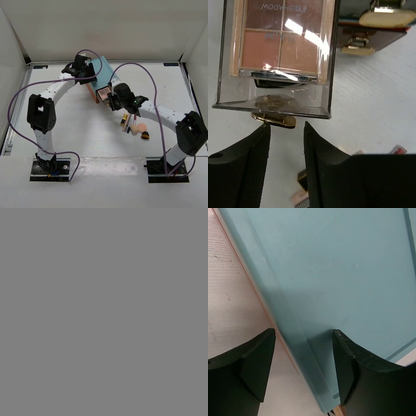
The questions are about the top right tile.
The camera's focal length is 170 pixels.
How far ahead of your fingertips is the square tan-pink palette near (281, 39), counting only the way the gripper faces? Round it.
about 1 in
